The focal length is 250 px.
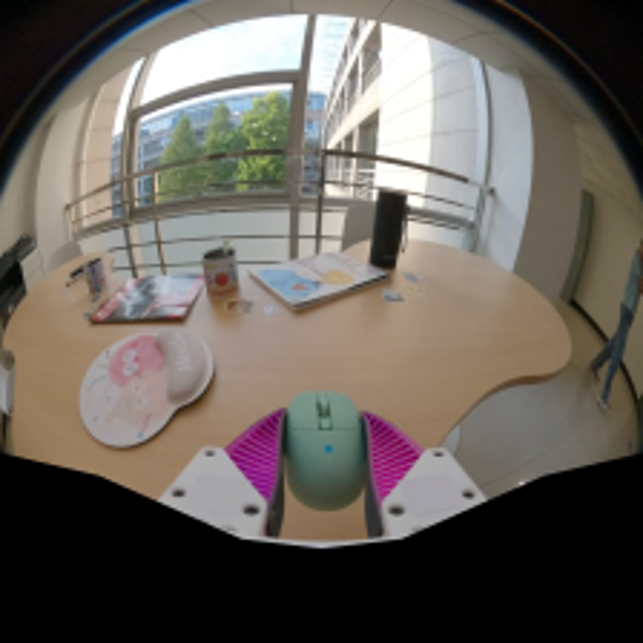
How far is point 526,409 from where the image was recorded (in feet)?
3.683

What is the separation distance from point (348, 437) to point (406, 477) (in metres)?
0.044

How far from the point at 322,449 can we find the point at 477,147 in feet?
8.226

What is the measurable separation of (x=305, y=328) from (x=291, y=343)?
43 mm

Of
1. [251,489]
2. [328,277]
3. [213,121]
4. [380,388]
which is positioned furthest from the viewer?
[213,121]

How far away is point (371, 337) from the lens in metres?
0.412

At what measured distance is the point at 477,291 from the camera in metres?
0.618

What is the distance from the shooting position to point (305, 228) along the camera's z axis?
176.2 cm

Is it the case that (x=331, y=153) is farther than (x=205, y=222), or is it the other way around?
(x=205, y=222)

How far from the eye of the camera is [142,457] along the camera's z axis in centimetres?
19.3

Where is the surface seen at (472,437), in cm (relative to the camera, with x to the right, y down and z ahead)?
(77.6, 60.4, 101.7)

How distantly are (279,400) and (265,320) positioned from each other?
0.176 metres

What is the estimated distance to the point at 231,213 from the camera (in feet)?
5.487

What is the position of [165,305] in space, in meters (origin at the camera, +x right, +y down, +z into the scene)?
(-0.319, -0.031, 0.440)

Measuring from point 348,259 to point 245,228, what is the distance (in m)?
1.360

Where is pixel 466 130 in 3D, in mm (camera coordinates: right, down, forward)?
(1373, -1805, 1515)

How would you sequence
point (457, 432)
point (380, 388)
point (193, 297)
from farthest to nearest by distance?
1. point (457, 432)
2. point (193, 297)
3. point (380, 388)

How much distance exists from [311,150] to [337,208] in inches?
18.41

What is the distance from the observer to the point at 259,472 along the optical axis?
0.276 ft

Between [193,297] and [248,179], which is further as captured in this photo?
[248,179]

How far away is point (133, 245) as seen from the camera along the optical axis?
170.9cm

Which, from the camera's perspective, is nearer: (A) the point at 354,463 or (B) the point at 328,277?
(A) the point at 354,463

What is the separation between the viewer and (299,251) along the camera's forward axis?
185.2 cm
